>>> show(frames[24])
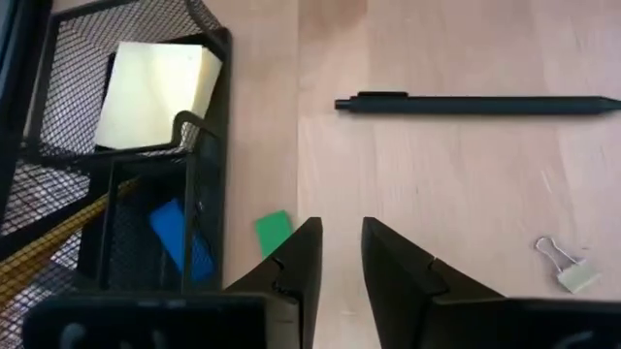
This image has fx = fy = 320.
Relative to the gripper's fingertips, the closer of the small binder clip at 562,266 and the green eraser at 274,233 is the green eraser.
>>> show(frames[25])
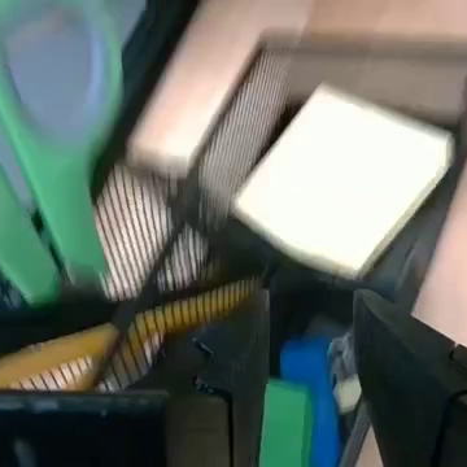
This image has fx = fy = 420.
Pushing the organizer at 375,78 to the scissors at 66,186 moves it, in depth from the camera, closer
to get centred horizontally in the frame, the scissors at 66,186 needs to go right.
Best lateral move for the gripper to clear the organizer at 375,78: left.
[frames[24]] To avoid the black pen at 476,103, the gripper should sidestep left.
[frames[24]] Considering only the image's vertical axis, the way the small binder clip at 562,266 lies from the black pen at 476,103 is down.
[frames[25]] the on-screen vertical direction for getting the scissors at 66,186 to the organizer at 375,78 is up
